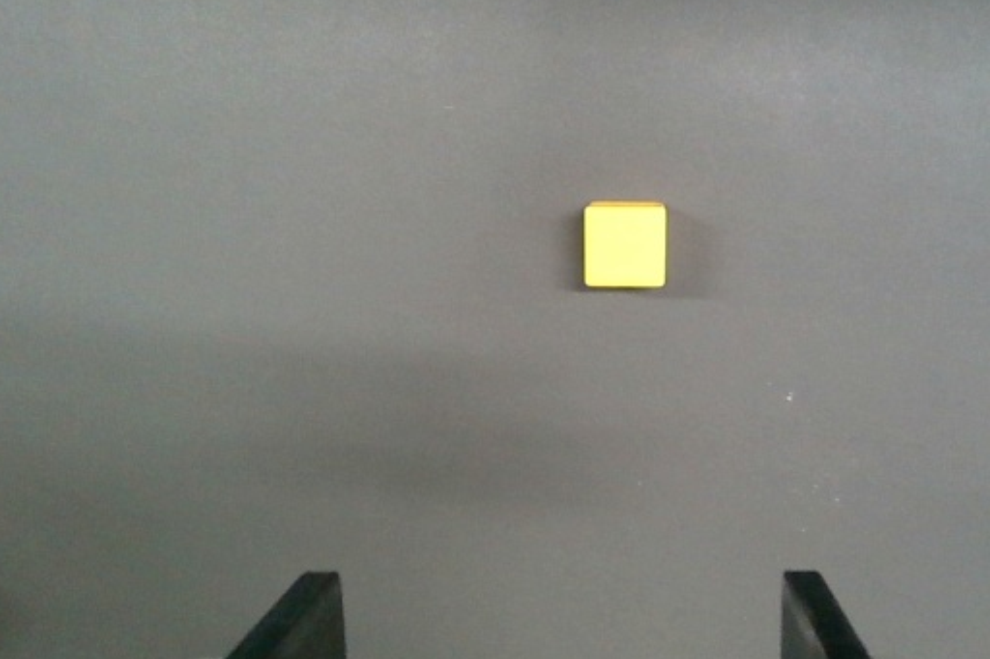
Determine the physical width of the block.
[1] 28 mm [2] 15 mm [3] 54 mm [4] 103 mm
[3]
